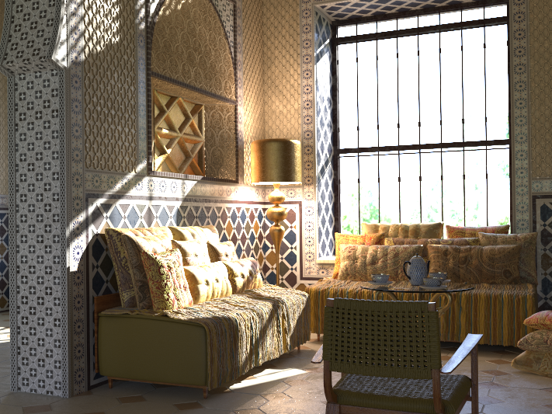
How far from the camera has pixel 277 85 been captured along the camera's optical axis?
1097 centimetres

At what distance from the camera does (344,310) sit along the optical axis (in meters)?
3.90

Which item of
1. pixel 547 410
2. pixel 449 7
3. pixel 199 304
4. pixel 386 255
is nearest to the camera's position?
pixel 547 410

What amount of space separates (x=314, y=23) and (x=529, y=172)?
3.88 metres

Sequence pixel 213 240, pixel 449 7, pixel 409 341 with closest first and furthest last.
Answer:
pixel 409 341 → pixel 213 240 → pixel 449 7

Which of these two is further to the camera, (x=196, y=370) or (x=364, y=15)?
(x=364, y=15)

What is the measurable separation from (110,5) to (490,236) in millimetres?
5690

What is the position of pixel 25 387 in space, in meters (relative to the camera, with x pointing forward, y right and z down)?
(6.50, -2.43, 1.76)

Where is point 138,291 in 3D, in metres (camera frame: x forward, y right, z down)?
(6.70, -1.36, 0.84)

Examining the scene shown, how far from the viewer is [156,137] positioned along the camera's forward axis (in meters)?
8.44

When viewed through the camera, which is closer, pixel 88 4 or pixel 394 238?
pixel 88 4

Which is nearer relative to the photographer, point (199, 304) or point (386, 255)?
point (199, 304)

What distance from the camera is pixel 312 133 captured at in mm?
10738

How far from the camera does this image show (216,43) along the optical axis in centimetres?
947

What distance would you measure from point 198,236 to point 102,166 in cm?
177

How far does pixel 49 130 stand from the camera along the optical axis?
253 inches

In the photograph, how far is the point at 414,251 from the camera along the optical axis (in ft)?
31.0

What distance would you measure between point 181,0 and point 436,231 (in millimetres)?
4703

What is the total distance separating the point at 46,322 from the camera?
6413 millimetres

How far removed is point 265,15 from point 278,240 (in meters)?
3.70

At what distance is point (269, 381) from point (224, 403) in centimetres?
94

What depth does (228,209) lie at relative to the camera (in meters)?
9.74

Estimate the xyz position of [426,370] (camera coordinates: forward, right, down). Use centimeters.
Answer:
(372, 80, 87)
